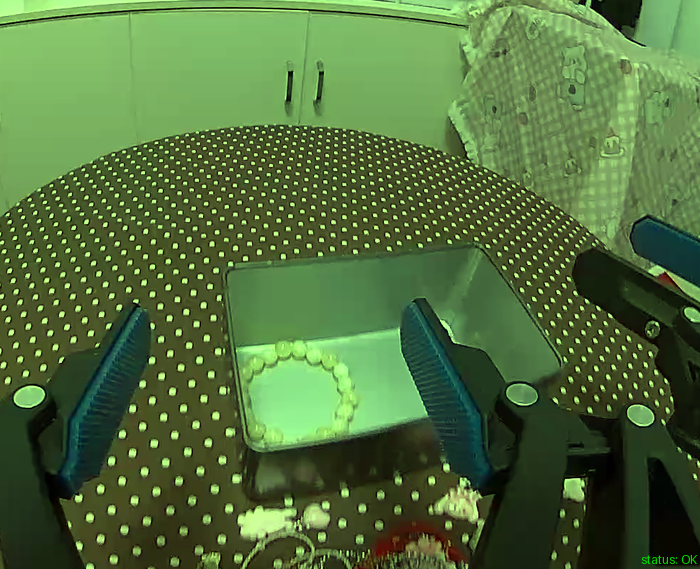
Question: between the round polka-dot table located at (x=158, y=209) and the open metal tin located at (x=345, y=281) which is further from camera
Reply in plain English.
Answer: The round polka-dot table is the more distant one.

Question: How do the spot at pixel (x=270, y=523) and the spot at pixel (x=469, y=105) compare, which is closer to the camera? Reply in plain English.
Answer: The spot at pixel (x=270, y=523) is the nearer one.

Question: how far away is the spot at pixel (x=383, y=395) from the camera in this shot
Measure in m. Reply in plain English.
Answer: 0.242 meters or so.

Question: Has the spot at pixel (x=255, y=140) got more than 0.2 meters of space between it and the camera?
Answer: yep

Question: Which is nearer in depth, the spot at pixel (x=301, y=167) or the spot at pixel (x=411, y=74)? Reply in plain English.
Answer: The spot at pixel (x=301, y=167), I think.

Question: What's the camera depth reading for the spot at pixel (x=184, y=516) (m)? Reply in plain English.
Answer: Approximately 0.174 meters.

